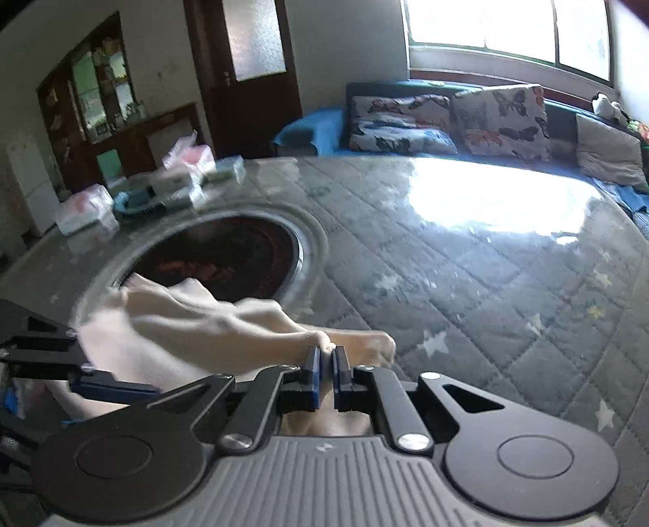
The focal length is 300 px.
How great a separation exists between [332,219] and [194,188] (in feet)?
0.880

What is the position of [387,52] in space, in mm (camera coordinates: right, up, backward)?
(425, 1507, -1542)

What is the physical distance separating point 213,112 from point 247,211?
2394 mm

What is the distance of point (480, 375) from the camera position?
6.83 inches

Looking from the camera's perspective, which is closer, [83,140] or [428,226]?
[428,226]

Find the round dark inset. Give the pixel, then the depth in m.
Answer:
[227, 251], 0.331 m

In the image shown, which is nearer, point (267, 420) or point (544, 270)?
point (267, 420)

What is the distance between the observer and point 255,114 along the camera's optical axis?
2.222 metres

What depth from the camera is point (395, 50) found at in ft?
4.991

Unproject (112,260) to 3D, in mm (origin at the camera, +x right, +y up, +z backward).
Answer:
(-305, 29, -358)

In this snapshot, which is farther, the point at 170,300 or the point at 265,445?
the point at 170,300

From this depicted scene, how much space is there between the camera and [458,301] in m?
0.226

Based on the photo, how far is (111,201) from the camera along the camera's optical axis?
0.544 m

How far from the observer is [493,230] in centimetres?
29.6

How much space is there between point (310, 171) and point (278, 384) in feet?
1.488

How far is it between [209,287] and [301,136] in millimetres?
1208

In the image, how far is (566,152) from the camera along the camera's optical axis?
1341mm

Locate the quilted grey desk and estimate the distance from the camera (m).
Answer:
(467, 276), 0.247 m

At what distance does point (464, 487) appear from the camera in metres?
0.041
